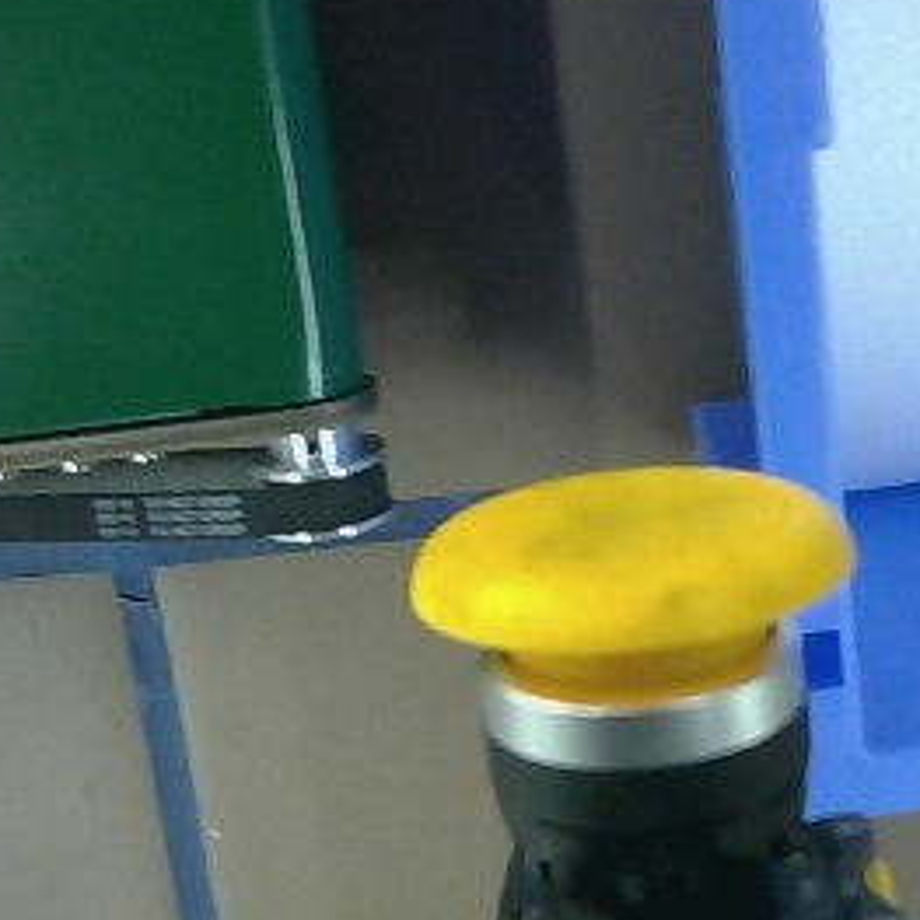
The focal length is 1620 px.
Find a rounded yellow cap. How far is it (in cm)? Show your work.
Position in the image: (634, 585)
Opposite edges: (414, 585), (837, 585)
Apparent size = 837 − 414 = 423 px
Real size ≈ 3.9 cm
Depth = focal length × real size / apparent size = 1620 × 3.9 / 423 = 14.9 cm
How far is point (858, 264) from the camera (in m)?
0.359
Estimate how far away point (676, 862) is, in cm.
14.4
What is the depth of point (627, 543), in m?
0.147
